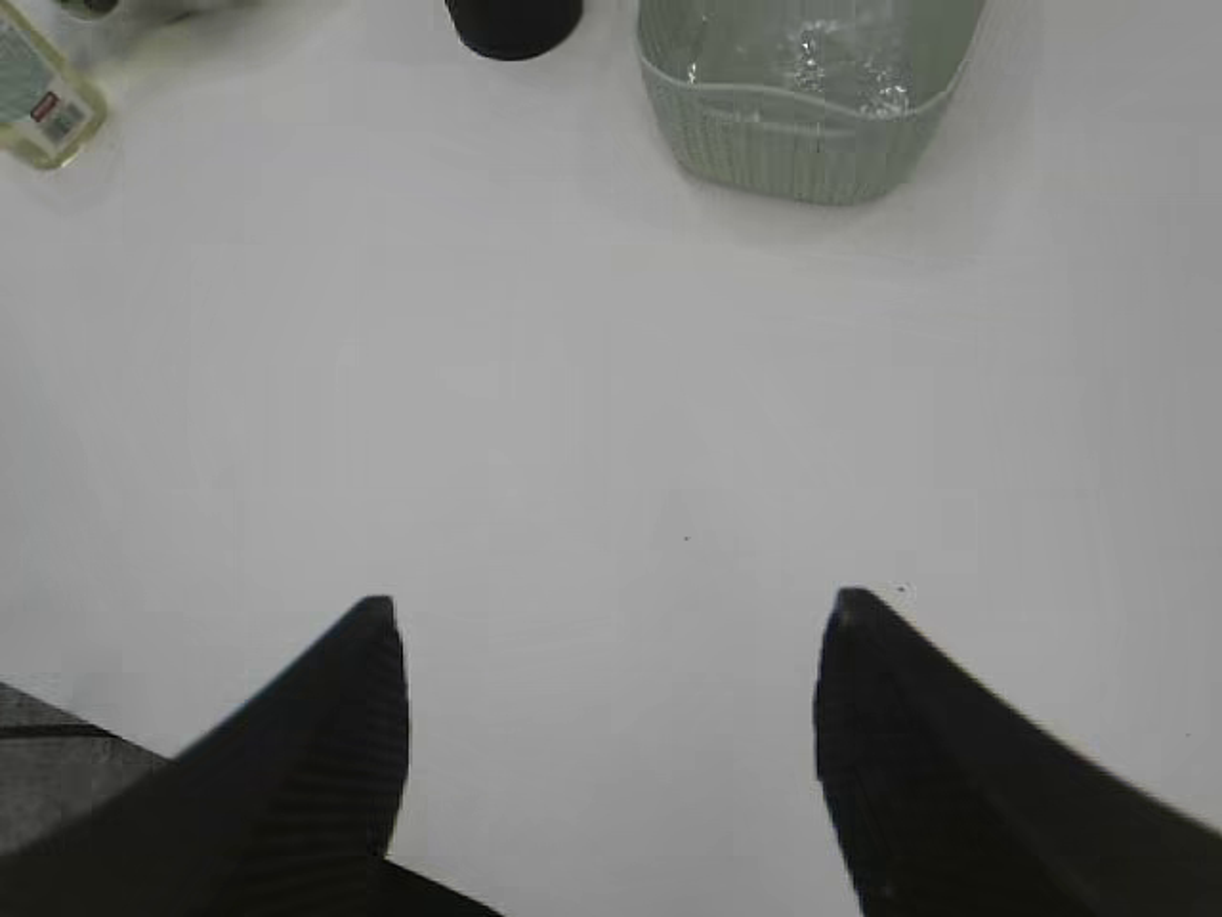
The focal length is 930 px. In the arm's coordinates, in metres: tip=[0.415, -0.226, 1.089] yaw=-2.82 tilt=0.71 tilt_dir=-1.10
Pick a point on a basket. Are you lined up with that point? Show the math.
Basket: at (802, 155)
Going straight down, the gripper lands at: (679, 667)
Error right in the image: about 0.065 m
Error up in the image: about 0.229 m
Image right, in the arm's axes = (cos(yaw), sin(yaw)) = (cos(-2.82), sin(-2.82)) = (-0.949, -0.316)
Image up, in the arm's axes = (-sin(yaw), cos(yaw)) = (0.316, -0.949)
Move = error right * image right + error up * image up = 0.065 * (-0.949, -0.316) + 0.229 * (0.316, -0.949) = (0.011, -0.238) m
Target = tip + move = (0.415, -0.226) + (0.011, -0.238) = (0.426, -0.464) m
Length of the move = sqrt(0.011^2 + (-0.238)^2) = 0.238 m
Lined up (within 0.02 m)? 0.238 >= 0.02, so no
